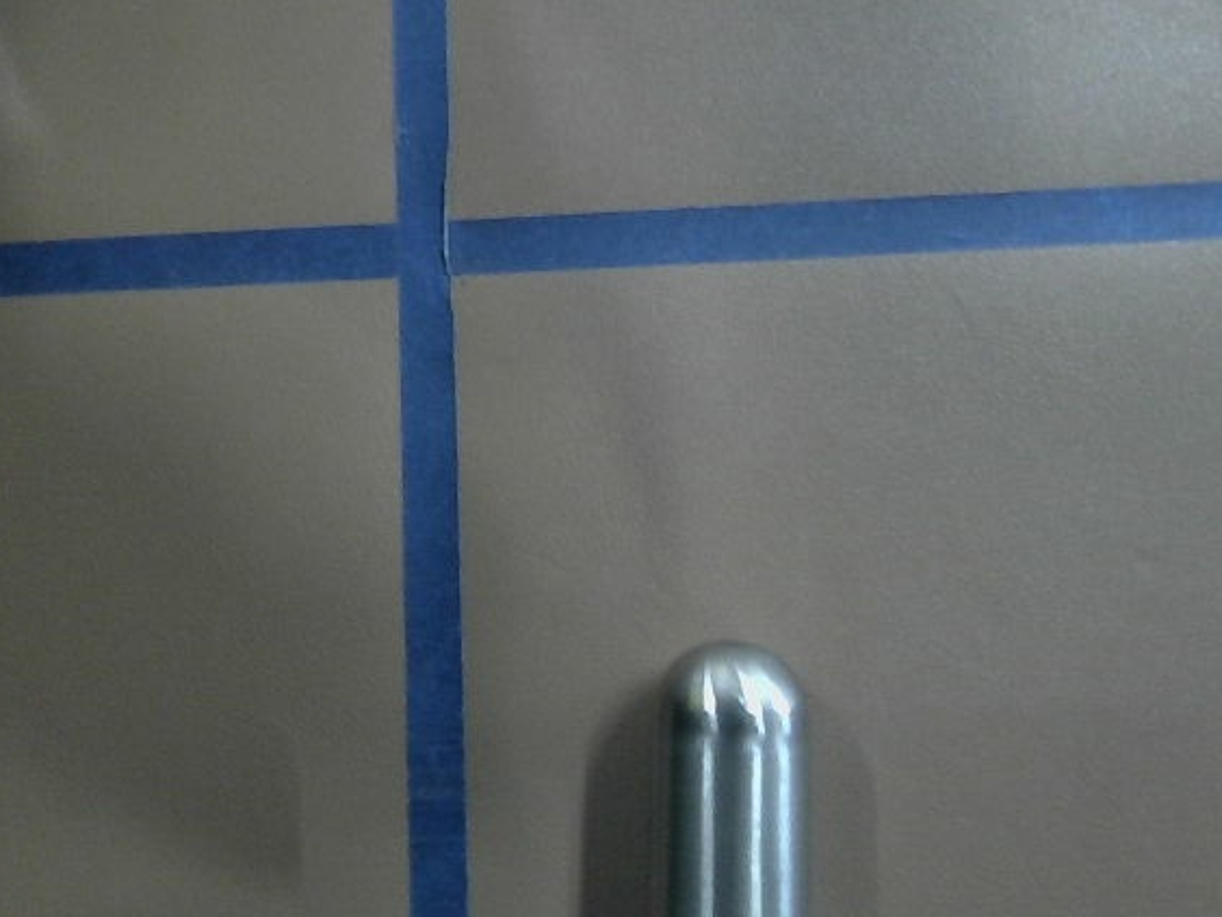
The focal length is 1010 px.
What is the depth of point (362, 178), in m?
0.177
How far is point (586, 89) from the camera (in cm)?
17.6
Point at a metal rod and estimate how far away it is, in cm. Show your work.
Pixel: (733, 701)
Opposite edges: (668, 779), (802, 779)
Size in the image = 802 − 668 = 134 px
Physical size ≈ 2.1 cm
Depth = focal length × physical size / size in the image = 1010 × 2.1 / 134 = 15.8 cm
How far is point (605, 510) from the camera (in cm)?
17.0
